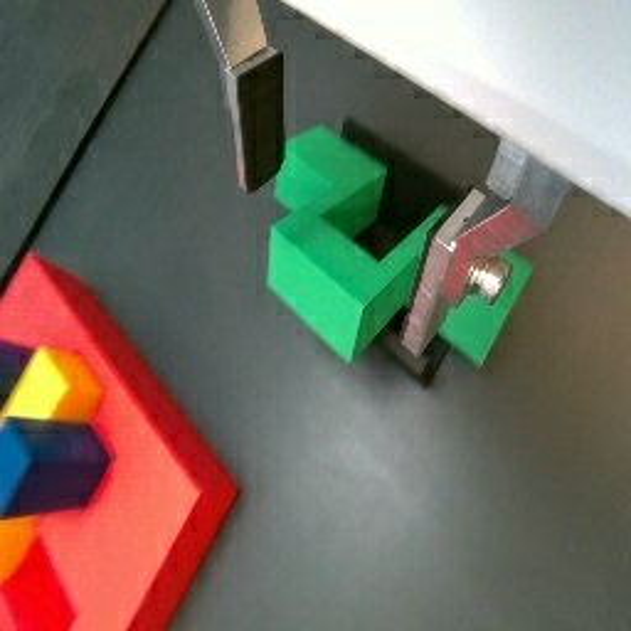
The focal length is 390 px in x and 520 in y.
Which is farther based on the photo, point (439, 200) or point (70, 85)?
point (70, 85)

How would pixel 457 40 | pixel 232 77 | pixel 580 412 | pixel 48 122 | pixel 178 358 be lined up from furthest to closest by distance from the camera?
pixel 48 122 → pixel 178 358 → pixel 580 412 → pixel 232 77 → pixel 457 40

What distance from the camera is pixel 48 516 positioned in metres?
0.263

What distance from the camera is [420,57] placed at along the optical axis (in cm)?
7.2

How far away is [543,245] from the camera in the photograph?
247mm

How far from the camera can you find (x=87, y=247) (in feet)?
1.251

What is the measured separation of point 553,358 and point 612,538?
77mm

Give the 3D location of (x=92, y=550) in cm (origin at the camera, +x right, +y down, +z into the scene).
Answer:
(-13.9, 11.2, 24.6)

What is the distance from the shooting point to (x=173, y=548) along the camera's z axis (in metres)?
0.233

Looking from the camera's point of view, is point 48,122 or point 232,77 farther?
point 48,122

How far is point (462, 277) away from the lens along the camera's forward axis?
113 millimetres

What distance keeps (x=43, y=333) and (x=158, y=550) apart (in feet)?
0.545

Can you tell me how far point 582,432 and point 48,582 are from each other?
371mm

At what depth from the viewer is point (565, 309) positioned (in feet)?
0.772

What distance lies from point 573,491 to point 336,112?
10.21 inches

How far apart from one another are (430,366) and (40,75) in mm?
424

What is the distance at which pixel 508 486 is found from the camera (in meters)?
0.226

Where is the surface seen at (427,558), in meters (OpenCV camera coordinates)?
(0.072, 0.109, 0.232)

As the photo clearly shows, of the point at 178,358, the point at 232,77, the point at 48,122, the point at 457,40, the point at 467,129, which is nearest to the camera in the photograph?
the point at 457,40

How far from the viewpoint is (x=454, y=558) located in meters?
0.228

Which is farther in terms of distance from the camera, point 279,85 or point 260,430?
point 260,430

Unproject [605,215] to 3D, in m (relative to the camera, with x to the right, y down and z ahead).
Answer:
(0.186, -0.048, 0.239)

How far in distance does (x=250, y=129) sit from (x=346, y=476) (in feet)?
0.579
